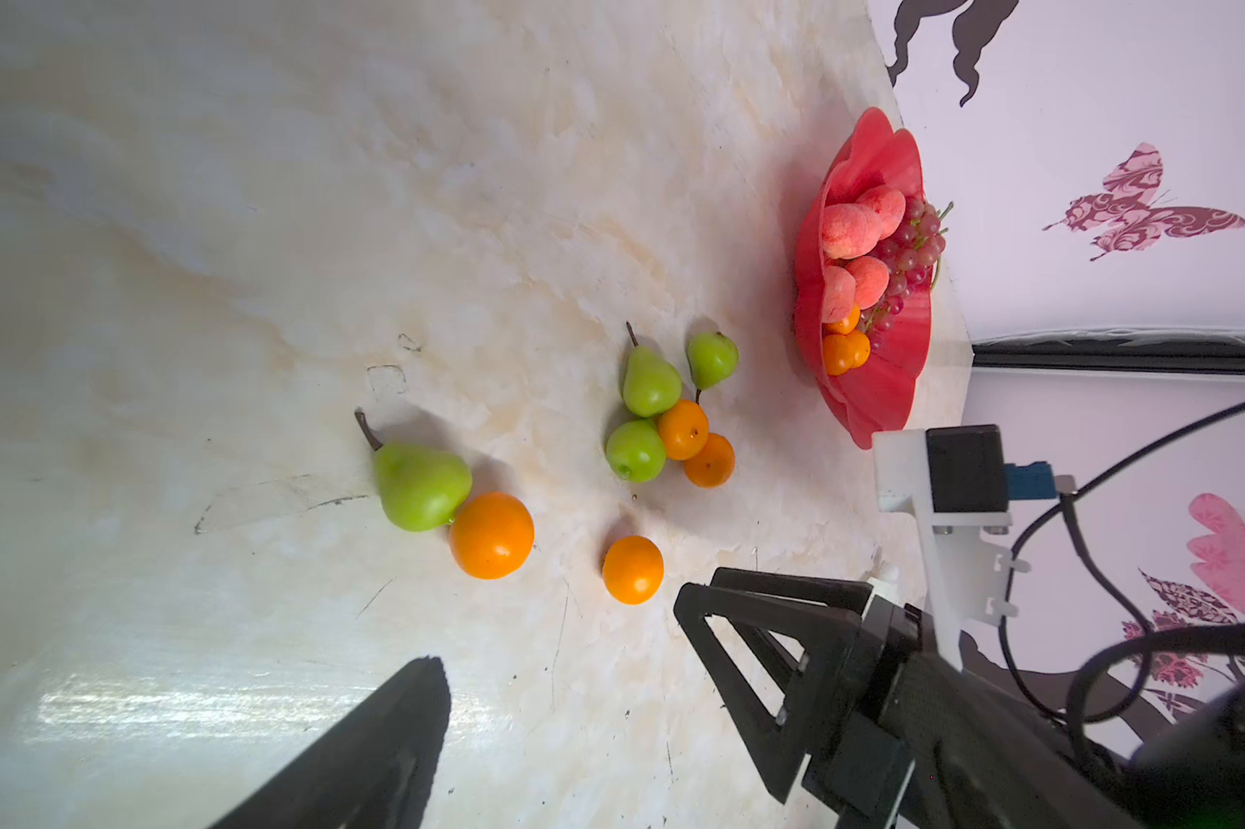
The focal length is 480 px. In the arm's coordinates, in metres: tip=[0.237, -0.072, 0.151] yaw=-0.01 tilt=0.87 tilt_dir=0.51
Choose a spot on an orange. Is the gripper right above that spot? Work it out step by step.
Orange: pixel (493, 527)
Going straight down, the gripper lands at: (407, 529)
Gap right in the image ~ 0.022 m
Gap up in the image ~ 0.002 m
Image right, in the arm's axes = (cos(yaw), sin(yaw)) = (cos(-0.01), sin(-0.01)) = (1.000, -0.010)
Image up, in the arm's axes = (-sin(yaw), cos(yaw)) = (0.010, 1.000)
Move = gap right * image right + gap up * image up = 0.022 * (1.000, -0.010) + 0.002 * (0.010, 1.000) = (0.022, 0.002) m
Goal = tip + move = (0.237, -0.072) + (0.022, 0.002) = (0.259, -0.070) m
Length of the move = sqrt(0.022**2 + 0.002**2) = 0.022 m
Lined up (within 0.02 m)? 0.022 >= 0.02, so no
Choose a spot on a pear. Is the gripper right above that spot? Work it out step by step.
Pear: pixel (420, 476)
Going straight down, the gripper lands at: (407, 529)
Gap right in the image ~ -0.002 m
Gap up in the image ~ 0.024 m
Image right, in the arm's axes = (cos(yaw), sin(yaw)) = (cos(-0.01), sin(-0.01)) = (1.000, -0.010)
Image up, in the arm's axes = (-sin(yaw), cos(yaw)) = (0.010, 1.000)
Move = gap right * image right + gap up * image up = -0.002 * (1.000, -0.010) + 0.024 * (0.010, 1.000) = (-0.002, 0.024) m
Goal = tip + move = (0.237, -0.072) + (-0.002, 0.024) = (0.235, -0.048) m
Length of the move = sqrt((-0.002)**2 + 0.024**2) = 0.024 m
Lined up (within 0.02 m)? 0.024 >= 0.02, so no
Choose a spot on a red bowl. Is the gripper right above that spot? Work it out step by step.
Red bowl: pixel (868, 398)
Going straight down, the gripper lands at: (407, 529)
Gap right in the image ~ 0.392 m
Gap up in the image ~ 0.037 m
Image right, in the arm's axes = (cos(yaw), sin(yaw)) = (cos(-0.01), sin(-0.01)) = (1.000, -0.010)
Image up, in the arm's axes = (-sin(yaw), cos(yaw)) = (0.010, 1.000)
Move = gap right * image right + gap up * image up = 0.392 * (1.000, -0.010) + 0.037 * (0.010, 1.000) = (0.392, 0.033) m
Goal = tip + move = (0.237, -0.072) + (0.392, 0.033) = (0.629, -0.039) m
Length of the move = sqrt(0.392**2 + 0.033**2) = 0.393 m
Lined up (within 0.02 m)? 0.393 >= 0.02, so no
